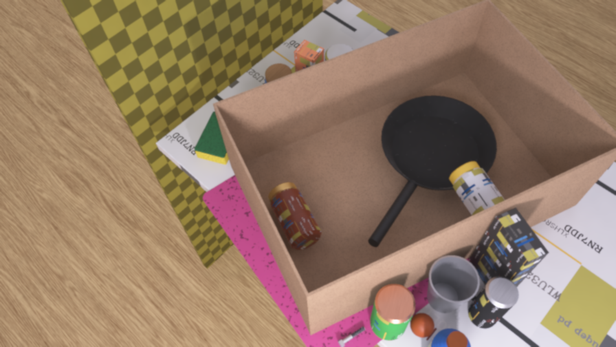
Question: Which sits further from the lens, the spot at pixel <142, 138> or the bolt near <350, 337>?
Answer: spot at pixel <142, 138>

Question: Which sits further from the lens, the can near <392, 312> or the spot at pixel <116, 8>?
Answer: spot at pixel <116, 8>

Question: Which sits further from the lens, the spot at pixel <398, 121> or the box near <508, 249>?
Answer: spot at pixel <398, 121>

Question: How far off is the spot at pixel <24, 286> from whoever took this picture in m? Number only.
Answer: 1.987

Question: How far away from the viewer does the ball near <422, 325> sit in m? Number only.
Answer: 0.931

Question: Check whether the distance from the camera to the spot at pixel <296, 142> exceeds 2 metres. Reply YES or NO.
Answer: NO

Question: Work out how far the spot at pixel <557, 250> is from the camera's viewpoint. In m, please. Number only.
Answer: 1.038

